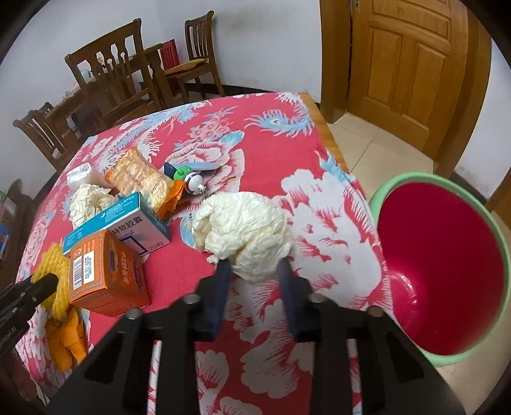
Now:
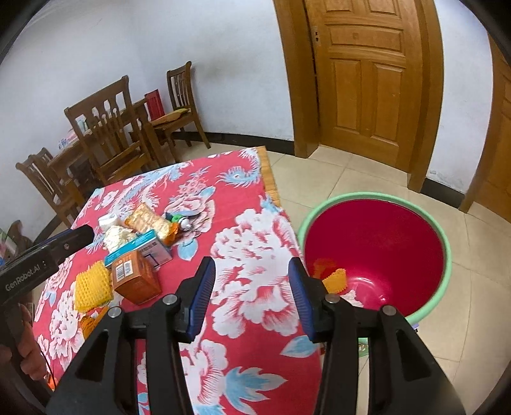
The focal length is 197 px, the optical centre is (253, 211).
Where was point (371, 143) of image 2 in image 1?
[402, 122]
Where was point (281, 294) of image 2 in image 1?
hidden
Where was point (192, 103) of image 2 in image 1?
[210, 53]
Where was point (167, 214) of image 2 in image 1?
[167, 166]
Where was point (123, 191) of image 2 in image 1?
[117, 137]
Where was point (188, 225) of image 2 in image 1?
[201, 186]
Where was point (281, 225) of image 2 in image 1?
[356, 203]
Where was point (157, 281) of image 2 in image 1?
[144, 284]
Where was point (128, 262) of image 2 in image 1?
[90, 255]
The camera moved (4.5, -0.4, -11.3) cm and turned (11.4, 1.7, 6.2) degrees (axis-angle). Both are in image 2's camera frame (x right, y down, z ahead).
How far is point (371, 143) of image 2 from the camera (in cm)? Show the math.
Same point in image 1: (402, 122)
Lens distortion: too large to triangulate
Depth ≈ 120.4 cm
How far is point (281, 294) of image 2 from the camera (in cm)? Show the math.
Same point in image 1: hidden, so can't triangulate
Depth ≈ 19.5 cm
